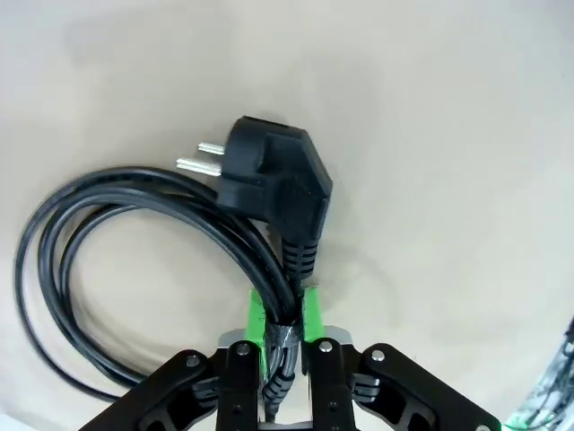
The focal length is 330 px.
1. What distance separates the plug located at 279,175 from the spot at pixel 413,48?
about 7.9 cm
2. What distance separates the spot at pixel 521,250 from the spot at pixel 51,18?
about 27.3 cm
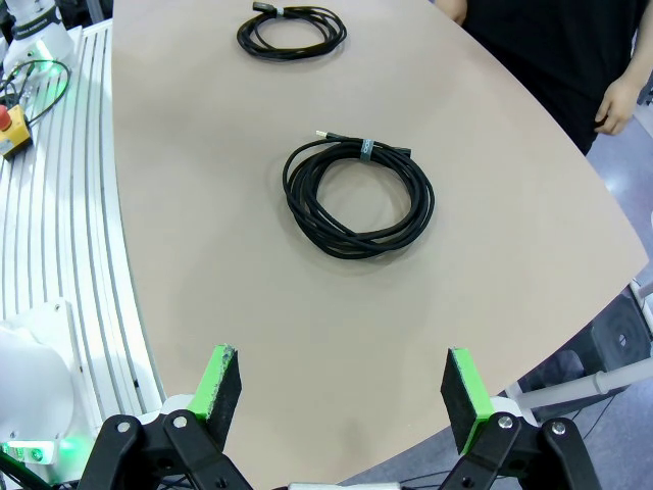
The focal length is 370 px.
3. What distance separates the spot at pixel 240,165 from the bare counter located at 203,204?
about 5.8 cm
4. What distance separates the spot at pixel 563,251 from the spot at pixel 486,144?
about 16.3 cm
